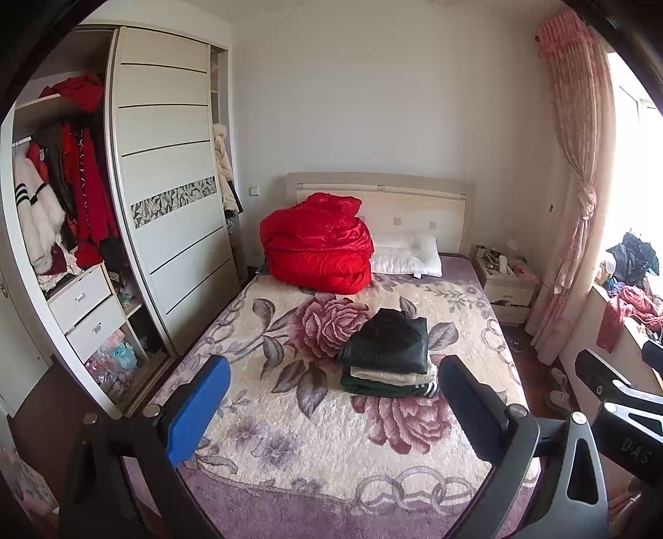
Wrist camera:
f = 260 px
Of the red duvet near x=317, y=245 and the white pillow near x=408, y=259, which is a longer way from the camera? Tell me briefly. The white pillow is deeper.
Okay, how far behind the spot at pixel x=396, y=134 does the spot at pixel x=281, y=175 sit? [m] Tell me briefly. About 0.3 m.
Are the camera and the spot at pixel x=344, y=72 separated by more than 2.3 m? no
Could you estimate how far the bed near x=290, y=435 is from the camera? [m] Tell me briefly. Roughly 0.6 m.
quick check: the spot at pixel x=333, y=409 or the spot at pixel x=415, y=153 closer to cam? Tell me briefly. The spot at pixel x=333, y=409 is nearer the lens.
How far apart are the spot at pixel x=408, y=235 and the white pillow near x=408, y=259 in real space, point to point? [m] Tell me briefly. approx 0.2 m
